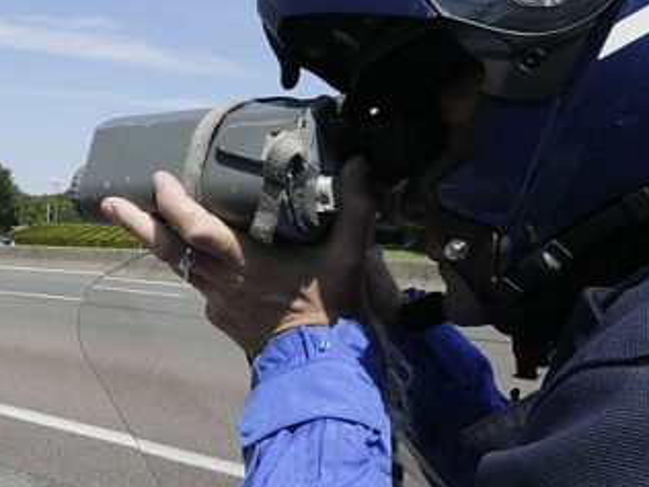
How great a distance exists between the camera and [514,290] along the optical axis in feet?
3.97

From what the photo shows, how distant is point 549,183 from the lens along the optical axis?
117 cm

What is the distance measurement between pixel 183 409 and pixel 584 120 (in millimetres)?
1163

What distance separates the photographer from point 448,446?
163 centimetres

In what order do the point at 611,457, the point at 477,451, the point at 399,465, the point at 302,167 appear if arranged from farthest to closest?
the point at 399,465 → the point at 302,167 → the point at 477,451 → the point at 611,457

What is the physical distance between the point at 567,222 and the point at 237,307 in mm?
436

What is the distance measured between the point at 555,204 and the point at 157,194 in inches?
19.9

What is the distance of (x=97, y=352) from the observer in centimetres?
185

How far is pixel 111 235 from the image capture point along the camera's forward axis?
64.3 inches

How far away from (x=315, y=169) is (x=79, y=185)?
1.33 ft

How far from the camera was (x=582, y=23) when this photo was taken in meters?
1.17

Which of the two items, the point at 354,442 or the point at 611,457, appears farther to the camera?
the point at 354,442

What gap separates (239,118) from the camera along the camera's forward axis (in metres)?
1.32

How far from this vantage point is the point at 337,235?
4.24 feet

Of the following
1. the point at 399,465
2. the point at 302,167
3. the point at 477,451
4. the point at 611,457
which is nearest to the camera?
the point at 611,457

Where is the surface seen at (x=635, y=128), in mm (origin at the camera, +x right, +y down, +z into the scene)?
(330, -124, 1128)

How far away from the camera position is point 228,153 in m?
1.29

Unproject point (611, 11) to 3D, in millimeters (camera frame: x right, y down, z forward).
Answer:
(315, -260, 1168)

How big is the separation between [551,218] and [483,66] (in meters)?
0.22

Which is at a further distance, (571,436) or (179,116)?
(179,116)

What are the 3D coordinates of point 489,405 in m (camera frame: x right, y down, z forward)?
(0.27, 0.27, 1.71)

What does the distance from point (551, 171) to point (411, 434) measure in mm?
581

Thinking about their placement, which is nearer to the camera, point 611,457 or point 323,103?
point 611,457
